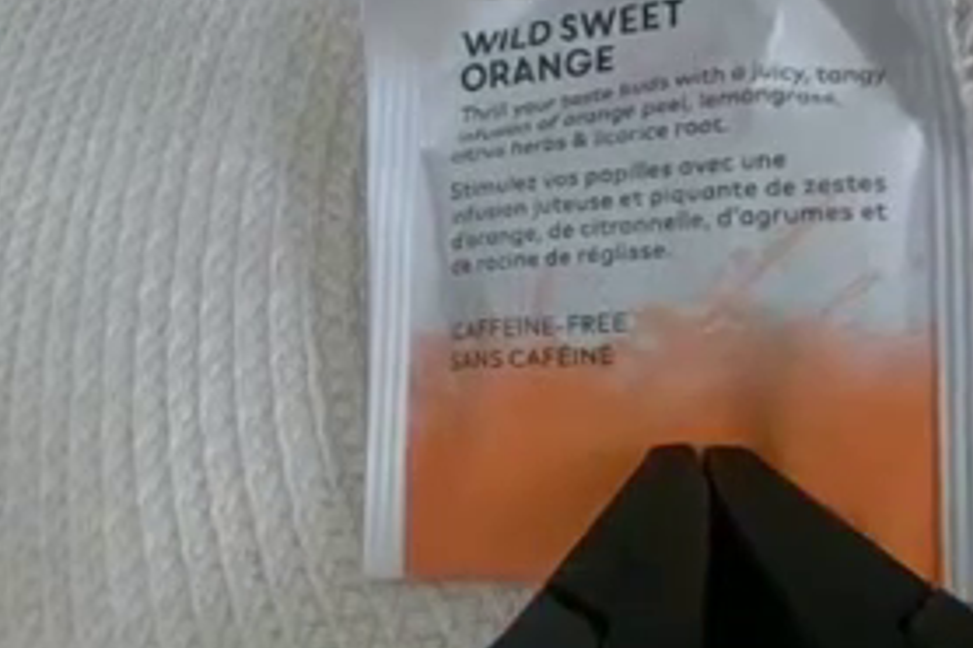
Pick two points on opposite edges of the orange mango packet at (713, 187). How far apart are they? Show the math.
Actual span ≈ 6.2 cm
Edges: (369, 187), (971, 187)
Span in the image = 971 - 369 = 602 px
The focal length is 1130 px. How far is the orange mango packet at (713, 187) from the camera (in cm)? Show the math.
Depth = focal length · actual span / span in the image = 1130 · 6.2 / 602 = 11.6 cm
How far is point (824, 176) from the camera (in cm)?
10.5
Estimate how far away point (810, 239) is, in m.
0.104
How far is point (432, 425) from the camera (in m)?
0.115
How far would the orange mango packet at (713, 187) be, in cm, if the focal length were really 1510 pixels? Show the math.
Depth = focal length · actual span / span in the image = 1510 · 6.2 / 602 = 15.6 cm
